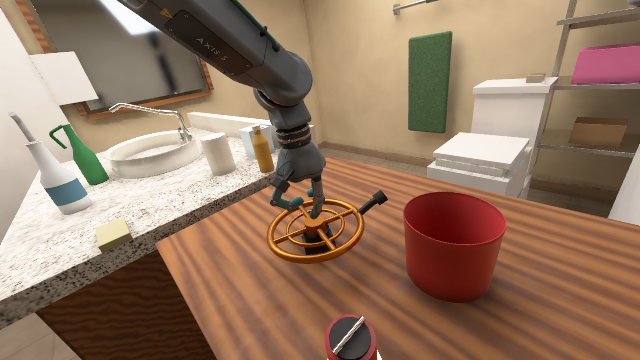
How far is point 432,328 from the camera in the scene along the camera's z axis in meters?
0.375

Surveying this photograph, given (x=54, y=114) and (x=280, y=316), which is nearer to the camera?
(x=280, y=316)

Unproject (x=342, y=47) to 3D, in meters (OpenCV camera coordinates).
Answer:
(0.255, -1.499, 2.821)

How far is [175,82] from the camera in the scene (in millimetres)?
2224

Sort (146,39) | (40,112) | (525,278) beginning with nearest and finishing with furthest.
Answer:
(525,278)
(40,112)
(146,39)

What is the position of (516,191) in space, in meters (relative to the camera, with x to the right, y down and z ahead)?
(1.042, 0.061, 1.321)

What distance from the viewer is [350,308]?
42.4 cm

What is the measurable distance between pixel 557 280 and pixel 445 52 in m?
2.050

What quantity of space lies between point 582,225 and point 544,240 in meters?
0.101

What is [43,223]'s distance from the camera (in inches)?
33.52

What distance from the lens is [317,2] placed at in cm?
281.8

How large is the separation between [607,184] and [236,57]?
8.302 feet

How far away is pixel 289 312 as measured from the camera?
0.435 m

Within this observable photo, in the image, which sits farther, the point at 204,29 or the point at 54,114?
the point at 54,114

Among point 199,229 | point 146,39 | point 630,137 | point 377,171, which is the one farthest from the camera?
point 146,39

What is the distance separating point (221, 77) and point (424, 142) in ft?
7.143

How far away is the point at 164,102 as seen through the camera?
2.199 meters

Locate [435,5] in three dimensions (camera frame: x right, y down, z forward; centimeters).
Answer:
(93.7, -141.6, 202.3)

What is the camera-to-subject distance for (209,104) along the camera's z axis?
2508mm

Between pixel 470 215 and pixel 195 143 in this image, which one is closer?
pixel 470 215

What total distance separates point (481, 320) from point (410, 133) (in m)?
2.483

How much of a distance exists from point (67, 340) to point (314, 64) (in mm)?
3241

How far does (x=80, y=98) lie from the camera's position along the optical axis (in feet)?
5.953
